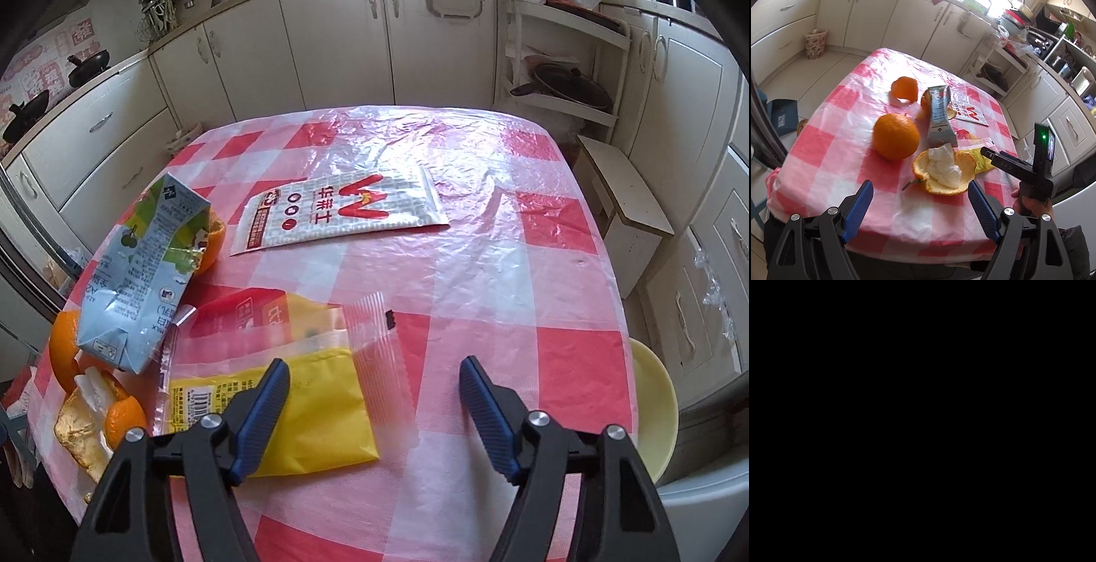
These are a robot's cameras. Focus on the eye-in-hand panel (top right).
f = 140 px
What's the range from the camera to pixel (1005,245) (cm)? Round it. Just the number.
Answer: 5
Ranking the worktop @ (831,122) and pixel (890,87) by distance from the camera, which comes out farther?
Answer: pixel (890,87)
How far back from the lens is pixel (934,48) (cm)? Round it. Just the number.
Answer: 102
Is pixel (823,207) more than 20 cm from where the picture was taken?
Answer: No.
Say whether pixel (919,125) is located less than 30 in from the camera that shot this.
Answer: Yes.
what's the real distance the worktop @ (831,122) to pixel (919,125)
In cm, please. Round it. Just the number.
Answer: 16
